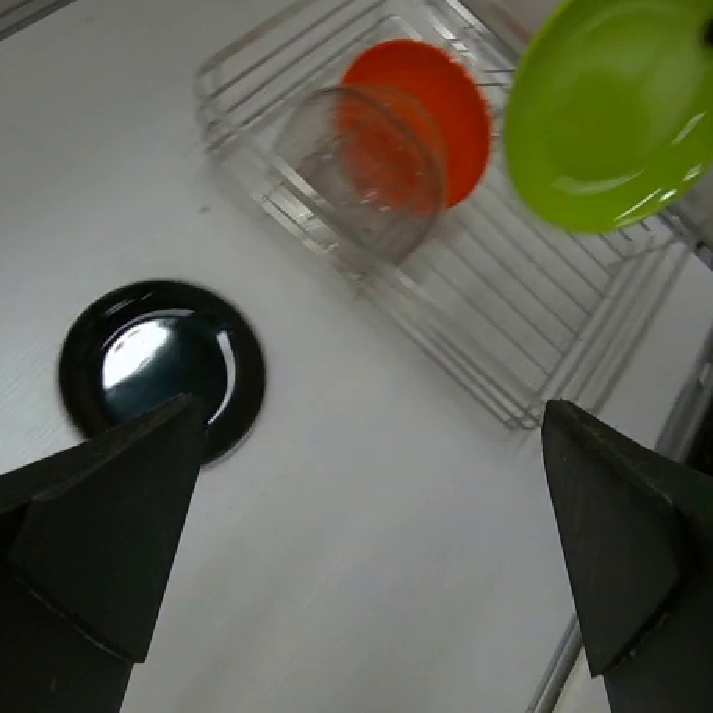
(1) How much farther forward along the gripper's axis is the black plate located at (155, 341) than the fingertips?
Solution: 22.0 cm in the pointing direction.
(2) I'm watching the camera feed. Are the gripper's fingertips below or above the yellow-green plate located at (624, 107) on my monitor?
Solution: In the image, the gripper's fingertips are below the yellow-green plate located at (624, 107).
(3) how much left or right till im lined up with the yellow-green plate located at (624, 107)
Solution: Around 13.6 cm to the right.
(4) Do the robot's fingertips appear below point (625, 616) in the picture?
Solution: No.
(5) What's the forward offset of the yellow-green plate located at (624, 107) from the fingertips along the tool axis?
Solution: Estimated 24.4 cm.
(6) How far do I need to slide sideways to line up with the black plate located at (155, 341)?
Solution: For the black plate located at (155, 341): 18.0 cm to the left.
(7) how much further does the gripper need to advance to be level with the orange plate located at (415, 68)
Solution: Roughly 41.6 cm ahead of the tips.
